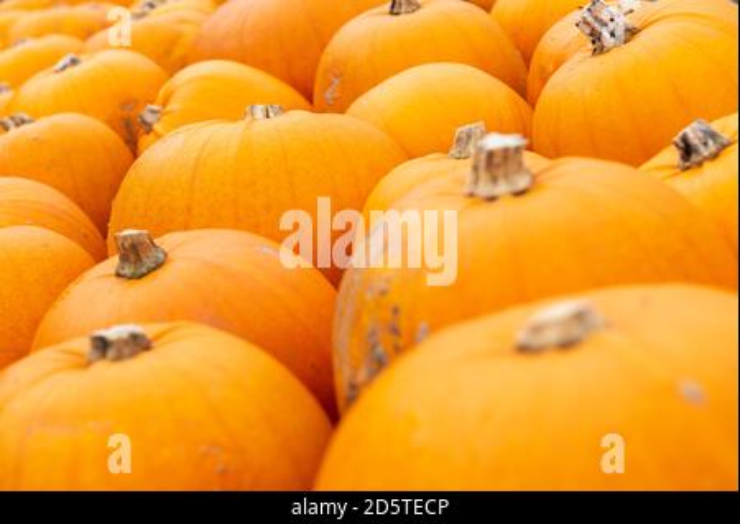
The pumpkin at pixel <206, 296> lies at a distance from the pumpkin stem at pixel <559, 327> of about 1.6 feet.
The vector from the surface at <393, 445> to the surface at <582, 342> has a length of 0.5 feet.
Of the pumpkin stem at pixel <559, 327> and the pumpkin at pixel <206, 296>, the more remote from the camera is the pumpkin.
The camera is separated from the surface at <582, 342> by 3.9 feet.
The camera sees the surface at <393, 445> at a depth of 3.9 feet.
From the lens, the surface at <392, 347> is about 4.5 feet away.
